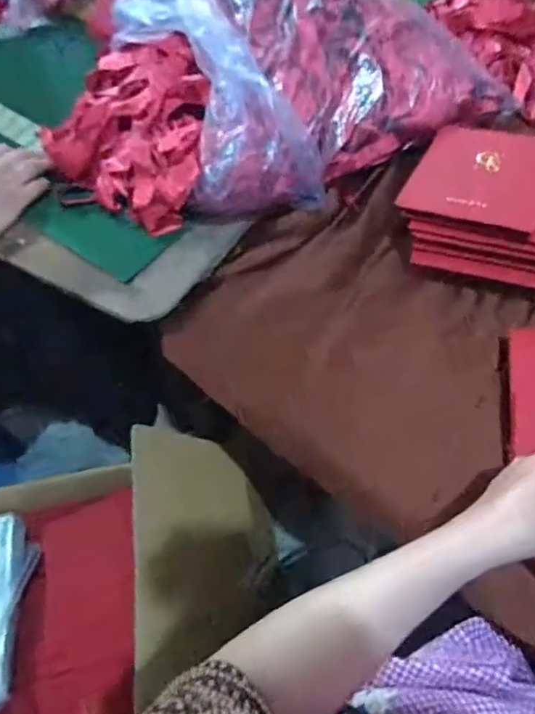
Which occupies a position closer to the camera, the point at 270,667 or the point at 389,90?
the point at 270,667

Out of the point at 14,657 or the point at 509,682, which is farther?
the point at 14,657

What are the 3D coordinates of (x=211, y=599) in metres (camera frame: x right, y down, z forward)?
(-0.063, 0.291, 0.653)

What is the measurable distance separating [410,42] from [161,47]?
0.27 meters

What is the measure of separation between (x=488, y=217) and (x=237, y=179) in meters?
0.26

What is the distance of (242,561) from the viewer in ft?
2.32

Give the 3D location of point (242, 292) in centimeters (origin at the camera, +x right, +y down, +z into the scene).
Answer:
(-2.3, -6.9, 61.5)

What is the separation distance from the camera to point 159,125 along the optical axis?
1.995ft

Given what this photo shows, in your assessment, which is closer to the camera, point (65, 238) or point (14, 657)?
point (65, 238)

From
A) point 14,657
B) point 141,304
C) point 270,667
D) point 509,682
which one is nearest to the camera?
point 270,667

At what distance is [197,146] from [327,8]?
0.694ft

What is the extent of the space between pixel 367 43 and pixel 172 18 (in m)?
0.20

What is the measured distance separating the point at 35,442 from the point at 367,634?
3.002 feet

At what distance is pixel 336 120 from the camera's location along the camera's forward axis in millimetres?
602

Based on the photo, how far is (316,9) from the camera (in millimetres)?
591

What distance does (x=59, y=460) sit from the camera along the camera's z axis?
112.3 cm

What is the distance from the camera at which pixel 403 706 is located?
1.291ft

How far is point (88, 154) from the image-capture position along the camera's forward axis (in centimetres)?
66.5

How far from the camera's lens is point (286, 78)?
0.60 metres

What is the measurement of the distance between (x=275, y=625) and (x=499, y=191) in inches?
17.58

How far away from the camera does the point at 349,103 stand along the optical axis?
0.60m

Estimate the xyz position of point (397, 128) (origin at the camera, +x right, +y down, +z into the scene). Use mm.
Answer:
(150, -256, 616)

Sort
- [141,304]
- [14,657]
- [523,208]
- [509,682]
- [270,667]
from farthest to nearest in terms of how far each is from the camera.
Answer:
1. [14,657]
2. [141,304]
3. [523,208]
4. [509,682]
5. [270,667]
